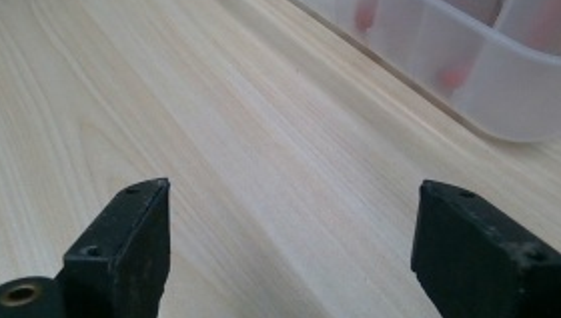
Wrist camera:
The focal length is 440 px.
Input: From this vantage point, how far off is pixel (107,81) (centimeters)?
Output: Around 22.3 cm.
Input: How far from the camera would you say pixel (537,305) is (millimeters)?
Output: It's roughly 69 mm from the lens.
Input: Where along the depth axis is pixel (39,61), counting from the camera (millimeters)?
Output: It's roughly 237 mm from the lens.
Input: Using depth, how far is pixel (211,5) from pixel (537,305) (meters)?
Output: Best guess: 0.232 m.
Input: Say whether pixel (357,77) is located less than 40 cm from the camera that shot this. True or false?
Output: True
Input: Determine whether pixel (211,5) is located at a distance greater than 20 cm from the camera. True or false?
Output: True
